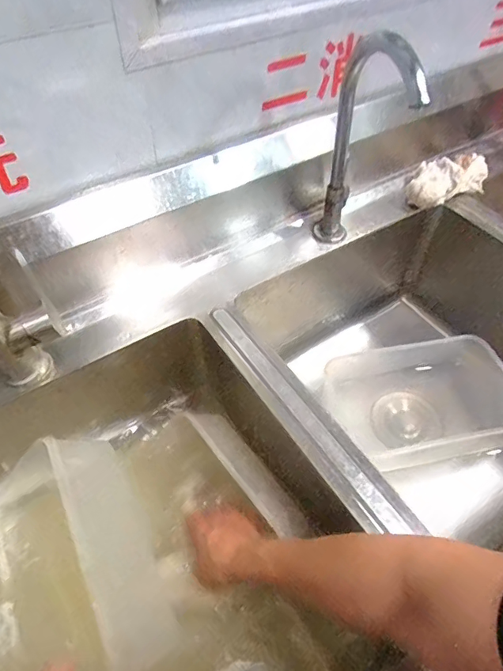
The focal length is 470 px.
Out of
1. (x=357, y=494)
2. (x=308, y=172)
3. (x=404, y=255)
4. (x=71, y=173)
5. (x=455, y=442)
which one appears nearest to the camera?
(x=357, y=494)

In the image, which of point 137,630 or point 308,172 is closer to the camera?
point 137,630

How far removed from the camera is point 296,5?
53.5 centimetres

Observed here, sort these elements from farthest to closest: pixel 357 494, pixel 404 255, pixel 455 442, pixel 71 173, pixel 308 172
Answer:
pixel 404 255, pixel 308 172, pixel 455 442, pixel 71 173, pixel 357 494

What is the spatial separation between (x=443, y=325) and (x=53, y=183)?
0.669 metres

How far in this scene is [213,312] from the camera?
0.594 meters

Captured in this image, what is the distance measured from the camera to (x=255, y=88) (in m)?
0.594

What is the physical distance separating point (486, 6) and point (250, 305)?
0.552m

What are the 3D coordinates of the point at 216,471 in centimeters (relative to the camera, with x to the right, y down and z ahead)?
(-4.6, 17.9, 61.7)

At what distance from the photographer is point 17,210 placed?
503 millimetres

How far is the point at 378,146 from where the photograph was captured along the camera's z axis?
30.13 inches

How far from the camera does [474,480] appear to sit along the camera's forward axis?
66.7cm

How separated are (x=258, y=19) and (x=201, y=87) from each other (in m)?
0.096

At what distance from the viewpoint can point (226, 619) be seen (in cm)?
52.4

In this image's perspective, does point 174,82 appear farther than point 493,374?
No

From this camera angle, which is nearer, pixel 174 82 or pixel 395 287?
pixel 174 82

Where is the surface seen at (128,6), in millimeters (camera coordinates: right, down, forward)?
(-116, -310, 442)

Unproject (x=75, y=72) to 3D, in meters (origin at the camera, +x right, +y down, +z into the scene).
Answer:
(-0.171, -0.255, 0.455)

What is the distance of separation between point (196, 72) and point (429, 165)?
422mm

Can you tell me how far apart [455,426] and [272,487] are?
347 millimetres

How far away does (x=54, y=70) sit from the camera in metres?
0.446

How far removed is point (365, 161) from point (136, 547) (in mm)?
678

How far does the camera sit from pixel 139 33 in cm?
46.3
